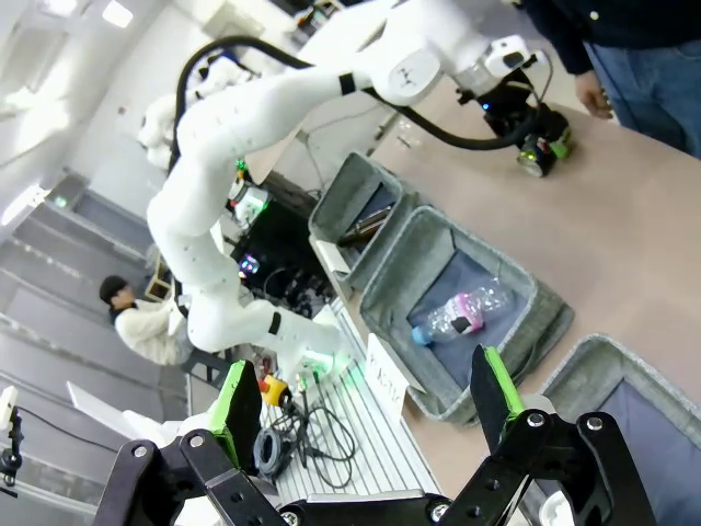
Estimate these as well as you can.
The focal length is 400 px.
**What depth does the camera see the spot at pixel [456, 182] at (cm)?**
The spot at pixel [456, 182] sits 77.3 centimetres from the camera.

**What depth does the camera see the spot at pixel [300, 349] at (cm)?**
The spot at pixel [300, 349] sits 99.9 centimetres from the camera.

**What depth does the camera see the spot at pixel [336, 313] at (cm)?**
The spot at pixel [336, 313] sits 111.7 centimetres from the camera.

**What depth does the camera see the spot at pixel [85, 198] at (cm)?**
The spot at pixel [85, 198] sits 496.2 centimetres from the camera.

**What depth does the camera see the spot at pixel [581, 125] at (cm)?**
The spot at pixel [581, 125] sits 58.1 centimetres from the camera.

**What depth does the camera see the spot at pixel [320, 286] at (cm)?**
The spot at pixel [320, 286] sits 247.5 centimetres from the camera.

